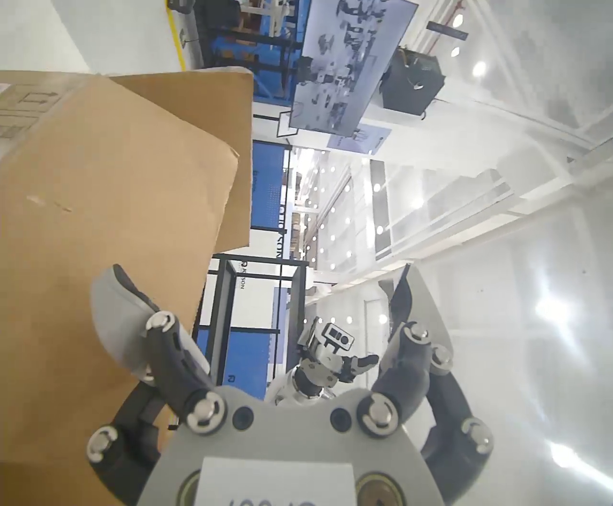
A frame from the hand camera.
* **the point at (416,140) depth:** 3.6 metres
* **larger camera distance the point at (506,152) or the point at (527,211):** the point at (527,211)
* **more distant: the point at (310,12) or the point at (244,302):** the point at (244,302)
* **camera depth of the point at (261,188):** 3.5 metres
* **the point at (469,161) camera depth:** 4.0 metres
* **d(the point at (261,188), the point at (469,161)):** 3.7 metres
